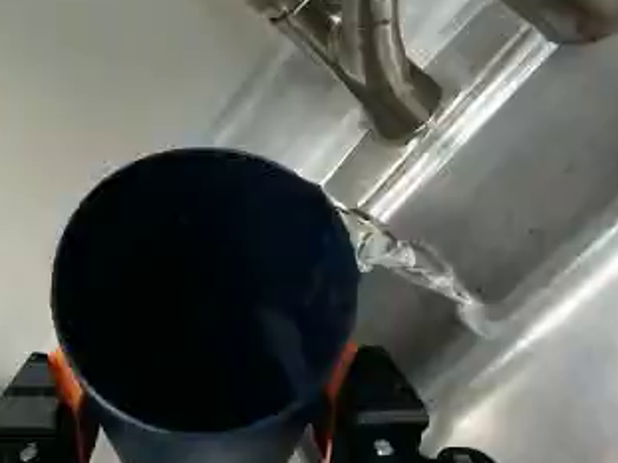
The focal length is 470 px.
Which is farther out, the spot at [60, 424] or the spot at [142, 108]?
The spot at [142, 108]
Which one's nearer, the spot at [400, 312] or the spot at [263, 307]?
The spot at [263, 307]
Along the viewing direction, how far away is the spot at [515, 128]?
41.3 cm
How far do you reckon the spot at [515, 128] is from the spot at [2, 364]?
56.5 cm
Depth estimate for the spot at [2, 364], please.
48.9 cm
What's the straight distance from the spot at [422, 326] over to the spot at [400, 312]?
3.2 cm
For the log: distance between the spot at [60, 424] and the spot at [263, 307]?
8.3 cm
